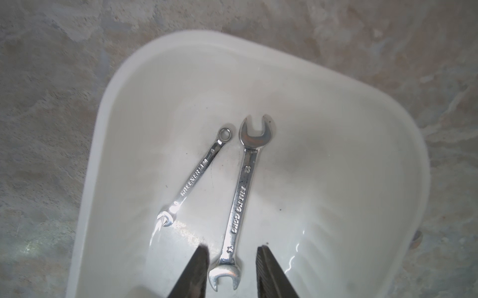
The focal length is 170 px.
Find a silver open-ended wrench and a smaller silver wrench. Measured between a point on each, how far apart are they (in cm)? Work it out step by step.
Silver open-ended wrench: pixel (226, 268), depth: about 15.7 cm
Smaller silver wrench: pixel (168, 212), depth: about 14.9 cm
Difference across the image: about 7.3 cm
Depth difference = 15.7 - 14.9 = 0.8 cm
Total distance = sqrt(difference across the image^2 + depth difference^2) = sqrt(7.3^2 + 0.8^2) = 7.3 cm
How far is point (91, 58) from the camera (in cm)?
14.1
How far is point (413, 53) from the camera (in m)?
0.136
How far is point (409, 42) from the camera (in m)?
0.135
